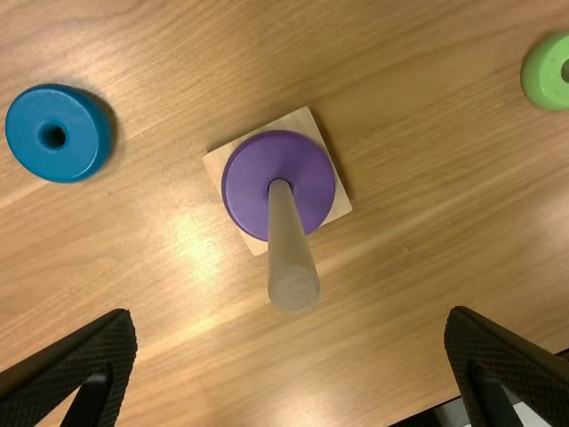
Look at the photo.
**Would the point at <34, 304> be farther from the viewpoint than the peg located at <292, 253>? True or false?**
True.

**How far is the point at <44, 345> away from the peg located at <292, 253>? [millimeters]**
Close to 293 mm.

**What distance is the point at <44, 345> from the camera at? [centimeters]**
Looks like 29.5 cm.

